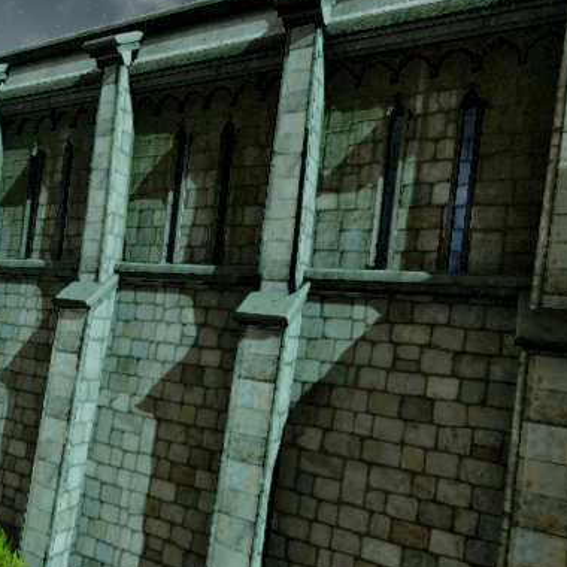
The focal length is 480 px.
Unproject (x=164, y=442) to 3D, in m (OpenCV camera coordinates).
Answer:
(-1.95, 2.63, 7.49)

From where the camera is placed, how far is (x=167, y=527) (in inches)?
278

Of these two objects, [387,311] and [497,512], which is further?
[387,311]

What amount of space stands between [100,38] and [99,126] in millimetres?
1926

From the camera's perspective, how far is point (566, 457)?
497 cm

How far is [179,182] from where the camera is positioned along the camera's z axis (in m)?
8.82

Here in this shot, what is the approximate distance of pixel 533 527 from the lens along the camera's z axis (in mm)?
4903

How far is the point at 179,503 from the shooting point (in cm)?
710

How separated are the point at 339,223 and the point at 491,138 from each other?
86.9 inches

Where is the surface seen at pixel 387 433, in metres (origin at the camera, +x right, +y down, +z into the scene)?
(1.38, 2.02, 6.21)

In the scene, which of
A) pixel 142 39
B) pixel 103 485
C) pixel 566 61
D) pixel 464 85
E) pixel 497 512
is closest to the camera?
pixel 497 512

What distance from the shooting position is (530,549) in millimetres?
4857

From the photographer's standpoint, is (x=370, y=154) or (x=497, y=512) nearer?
(x=497, y=512)

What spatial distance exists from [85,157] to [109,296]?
2.95 m

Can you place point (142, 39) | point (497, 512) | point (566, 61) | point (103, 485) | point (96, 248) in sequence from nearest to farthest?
point (497, 512) < point (566, 61) < point (103, 485) < point (96, 248) < point (142, 39)

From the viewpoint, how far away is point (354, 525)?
602 cm

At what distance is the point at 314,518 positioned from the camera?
625 cm

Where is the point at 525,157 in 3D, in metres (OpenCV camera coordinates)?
(3.03, -1.52, 6.39)

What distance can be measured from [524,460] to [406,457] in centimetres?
142

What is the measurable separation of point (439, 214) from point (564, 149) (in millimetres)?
1518

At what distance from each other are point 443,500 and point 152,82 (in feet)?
27.1

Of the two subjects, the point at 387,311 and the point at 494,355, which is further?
the point at 387,311

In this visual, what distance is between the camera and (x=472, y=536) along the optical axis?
550cm
